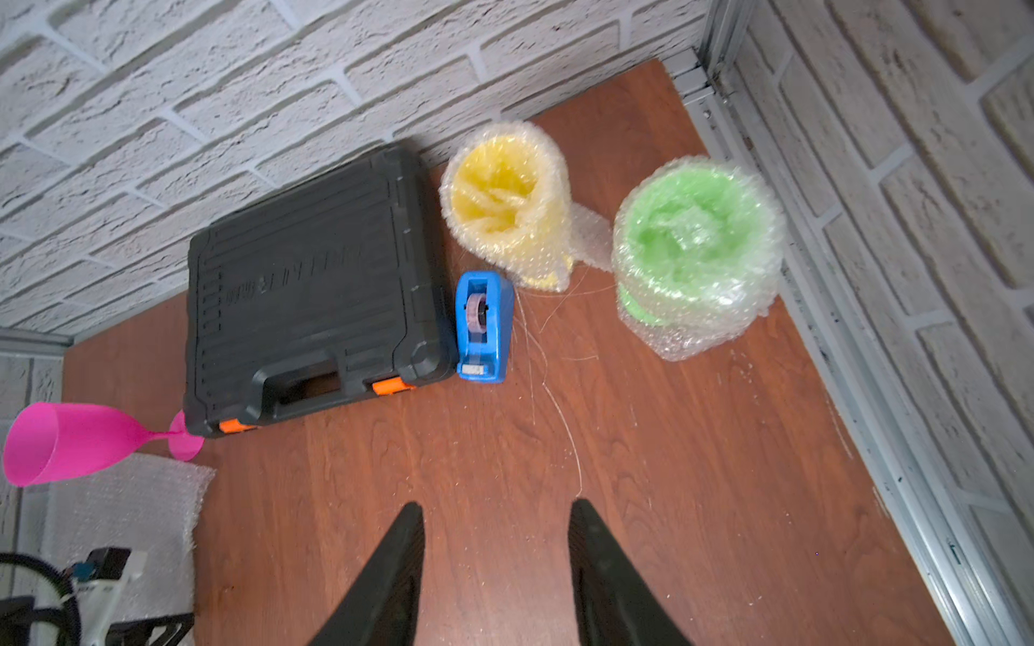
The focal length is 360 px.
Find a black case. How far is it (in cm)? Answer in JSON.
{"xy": [318, 297], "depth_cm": 43.6}
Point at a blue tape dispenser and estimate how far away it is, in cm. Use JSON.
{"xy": [482, 290], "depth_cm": 42.3}
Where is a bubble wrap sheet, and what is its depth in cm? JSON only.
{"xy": [134, 505], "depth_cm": 55.2}
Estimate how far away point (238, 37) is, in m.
0.33
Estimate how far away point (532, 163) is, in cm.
27.7
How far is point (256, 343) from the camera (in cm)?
45.1
